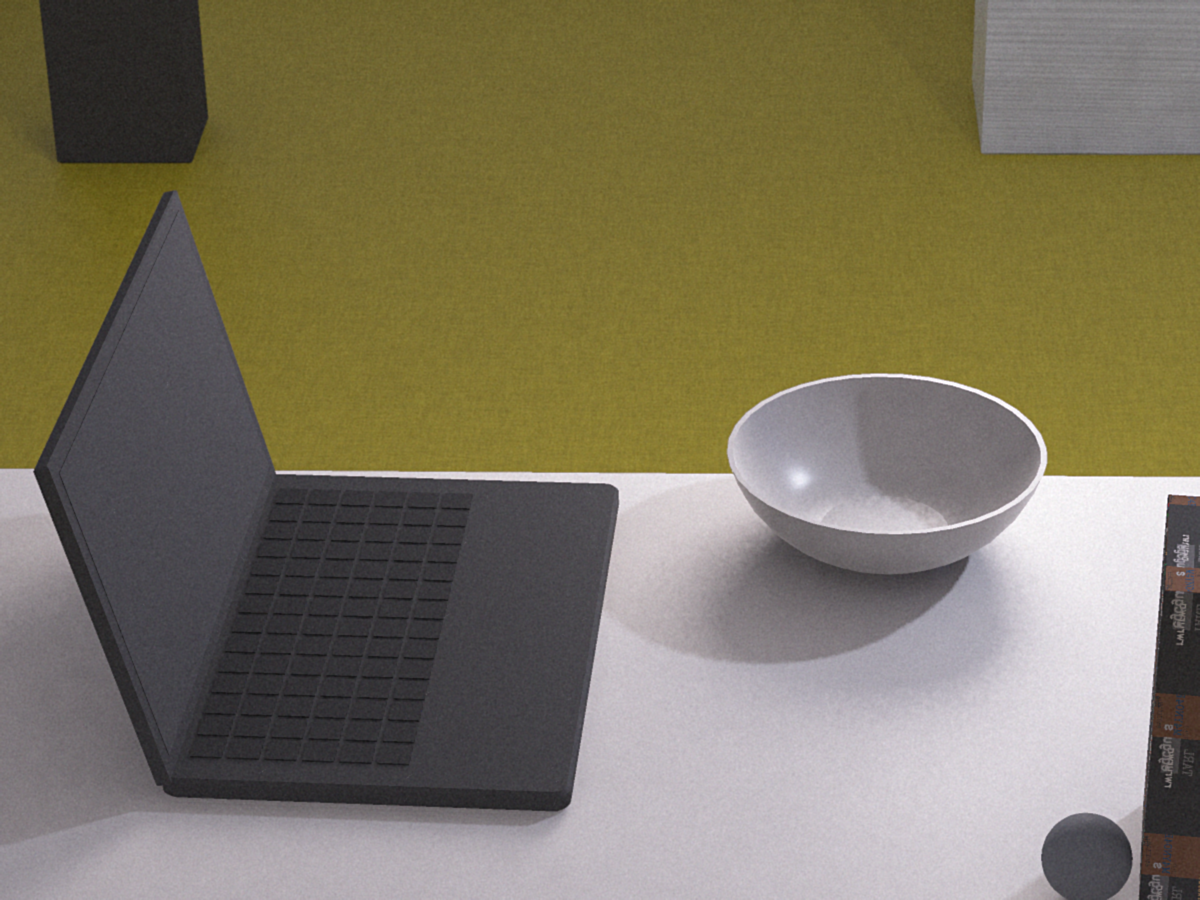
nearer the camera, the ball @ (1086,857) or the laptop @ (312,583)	the ball
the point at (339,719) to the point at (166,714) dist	0.1 m
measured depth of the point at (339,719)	1.7 m
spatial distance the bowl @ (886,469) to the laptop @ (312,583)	0.3 m
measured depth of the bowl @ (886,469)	1.9 m
